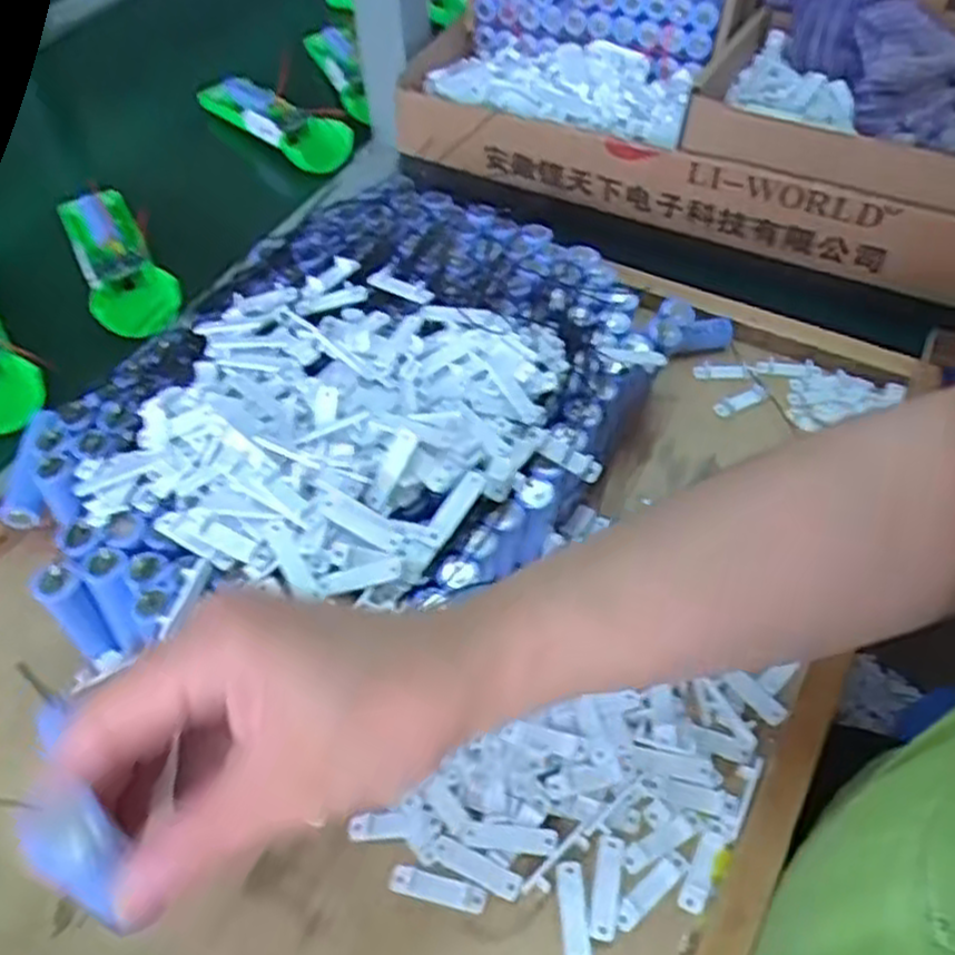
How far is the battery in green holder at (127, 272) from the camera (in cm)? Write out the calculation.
Edge pixels: (69, 199), (158, 332)
Actual size ≈ 11.2 cm
Size in pixels = √((158 - 69)² + (332 - 199)²) = 160 px
Focal length ≈ 860 px
Depth = focal length × actual size / size in pixels = 860 × 11.2 / 160 = 60.2 cm
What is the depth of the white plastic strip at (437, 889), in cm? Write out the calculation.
Edge pixels: (390, 876), (485, 904)
Actual size ≈ 3.9 cm
Size in pixels = √((485 - 390)² + (904 - 876)²) = 99 px
Depth = focal length × actual size / size in pixels = 860 × 3.9 / 99 = 33.9 cm
